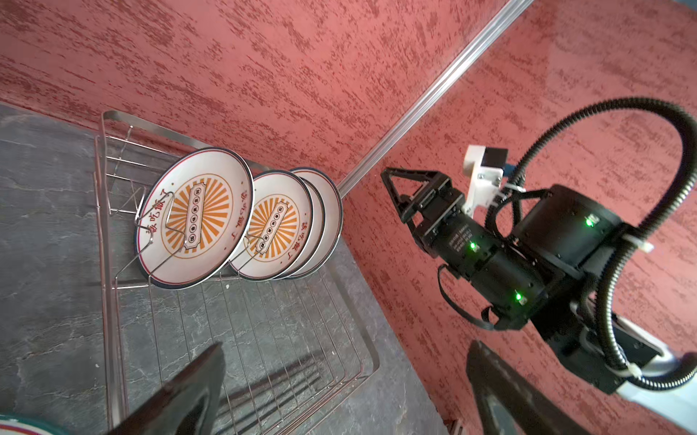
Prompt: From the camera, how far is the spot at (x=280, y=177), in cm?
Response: Close to 42.9 cm.

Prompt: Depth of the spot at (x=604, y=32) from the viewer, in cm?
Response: Looks like 58.4 cm.

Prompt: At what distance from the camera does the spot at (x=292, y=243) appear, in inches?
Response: Its depth is about 15.6 in.

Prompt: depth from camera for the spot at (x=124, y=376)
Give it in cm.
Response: Roughly 24.1 cm from the viewpoint.

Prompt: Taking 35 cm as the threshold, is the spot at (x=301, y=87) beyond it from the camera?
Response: yep

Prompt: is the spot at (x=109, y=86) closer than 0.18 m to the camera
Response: nope

